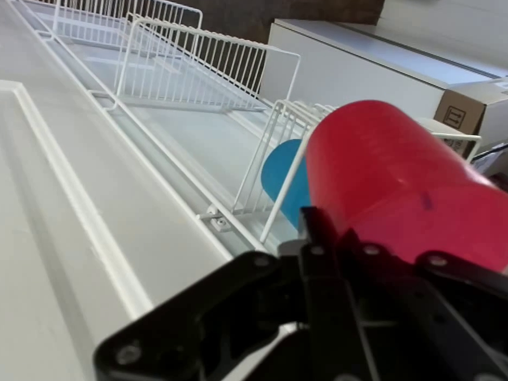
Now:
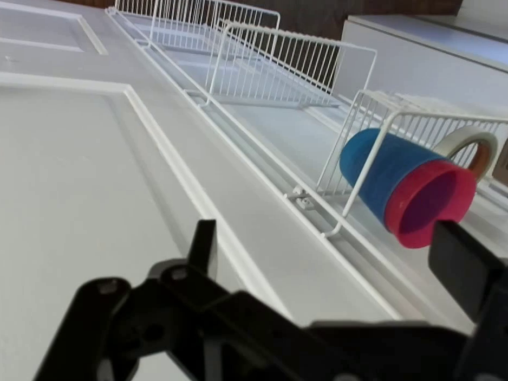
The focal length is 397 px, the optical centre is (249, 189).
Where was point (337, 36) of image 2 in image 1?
[264, 38]
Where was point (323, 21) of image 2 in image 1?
[250, 23]
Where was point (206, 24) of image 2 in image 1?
[122, 17]
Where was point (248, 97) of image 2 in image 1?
[164, 100]
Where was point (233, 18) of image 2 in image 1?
[152, 14]
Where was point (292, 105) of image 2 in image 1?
[213, 109]
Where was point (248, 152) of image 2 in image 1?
[159, 163]
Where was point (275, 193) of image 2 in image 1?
[187, 213]
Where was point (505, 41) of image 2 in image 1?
[419, 51]
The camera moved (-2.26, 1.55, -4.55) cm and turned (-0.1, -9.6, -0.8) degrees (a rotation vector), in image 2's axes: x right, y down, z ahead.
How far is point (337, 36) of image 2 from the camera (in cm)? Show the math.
In image 1: (264, 38)
Lens distortion: small
Without the rotation = (264, 38) rotated by (0.1, 9.6, 0.8) degrees = (334, 35)
Parallax in x = 334 - 337 = -3 px, too small to triangulate
Estimated depth: about 149.2 cm
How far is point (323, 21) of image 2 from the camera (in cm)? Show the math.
In image 1: (250, 23)
Lens distortion: small
Without the rotation = (250, 23) rotated by (0.1, 9.6, 0.8) degrees = (320, 20)
Parallax in x = 320 - 323 = -3 px, too small to triangulate
Estimated depth: about 143.9 cm
